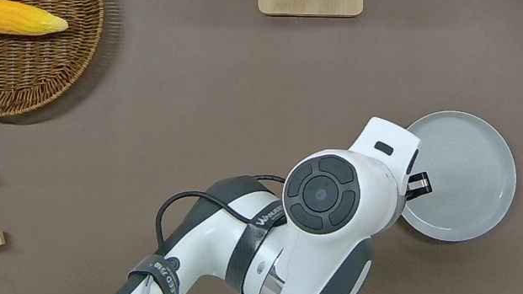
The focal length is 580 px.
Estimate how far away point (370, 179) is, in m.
0.53
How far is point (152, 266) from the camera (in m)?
0.51
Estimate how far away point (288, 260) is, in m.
0.53
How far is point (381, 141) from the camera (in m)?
0.66
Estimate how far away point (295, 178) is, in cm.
52.1
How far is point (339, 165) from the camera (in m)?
0.52
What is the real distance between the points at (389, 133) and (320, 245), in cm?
18.5
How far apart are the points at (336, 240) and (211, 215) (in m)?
0.13
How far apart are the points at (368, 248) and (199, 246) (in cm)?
16.0
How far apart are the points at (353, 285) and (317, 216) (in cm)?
8.7
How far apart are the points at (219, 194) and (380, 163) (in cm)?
17.1
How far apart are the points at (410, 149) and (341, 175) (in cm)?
15.6
